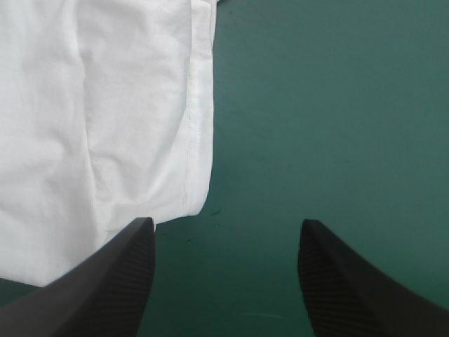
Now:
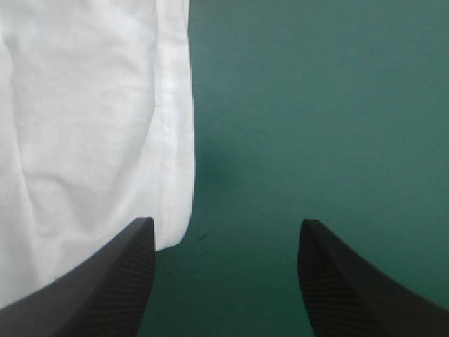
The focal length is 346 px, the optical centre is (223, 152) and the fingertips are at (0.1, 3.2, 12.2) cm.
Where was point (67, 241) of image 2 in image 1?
[118, 204]
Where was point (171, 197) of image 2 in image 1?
[193, 177]
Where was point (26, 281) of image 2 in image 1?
[87, 234]
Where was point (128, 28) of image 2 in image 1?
[171, 46]
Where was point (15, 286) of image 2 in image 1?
[77, 238]
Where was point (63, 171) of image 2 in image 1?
[118, 152]
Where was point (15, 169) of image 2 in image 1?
[83, 150]
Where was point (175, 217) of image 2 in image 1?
[196, 193]
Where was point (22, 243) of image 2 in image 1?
[85, 206]
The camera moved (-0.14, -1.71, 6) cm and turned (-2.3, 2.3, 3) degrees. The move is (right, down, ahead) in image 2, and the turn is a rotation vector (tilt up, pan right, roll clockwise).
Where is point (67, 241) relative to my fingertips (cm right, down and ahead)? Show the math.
Match in image 1: (118, 204)
Lens distortion: small
Corrected for the turn = (118, 204) rotated by (2.3, -2.3, -3) degrees = (106, 196)
Parallax in y = 196 - 241 = -45 px
Pixels from centre = 196 - 152 = 44 px
Depth = (focal length · move down - pixels from centre · move ahead) / parallax = (346 · (-1.71) - 44 · 6) / (-45) = (-591.66 - 264) / (-45) = -855.66 / (-45) = 19.0 cm
Right of the camera = (x - centre x) · depth / focal length = (67 - 223) · 19.0 / 346 = -8.6 cm
Down from the camera = (y - centre y) · depth / focal length = (241 - 152) · 19.0 / 346 = 4.9 cm
Offset = (right, down, depth) - fingertips = (-8.6, 4.9, 19.0) - (0.1, 3.2, 12.2) = (-8.7, 1.7, 6.8) cm
Between the fingers? no
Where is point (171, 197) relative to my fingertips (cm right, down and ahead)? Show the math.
Match in image 1: (193, 177)
Lens distortion: small
Corrected for the turn = (193, 177) rotated by (2.3, -2.3, -3) degrees = (180, 165)
Parallax in y = 165 - 197 = -32 px
Pixels from centre = 165 - 152 = 13 px
Depth = (focal length · move down - pixels from centre · move ahead) / parallax = (346 · (-1.71) - 13 · 6) / (-32) = (-591.66 - 78) / (-32) = -669.66 / (-32) = 20.9 cm
Right of the camera = (x - centre x) · depth / focal length = (171 - 223) · 20.9 / 346 = -3.1 cm
Down from the camera = (y - centre y) · depth / focal length = (197 - 152) · 20.9 / 346 = 2.7 cm
Offset = (right, down, depth) - fingertips = (-3.1, 2.7, 20.9) - (0.1, 3.2, 12.2) = (-3.2, -0.5, 8.7) cm
Between the fingers? no
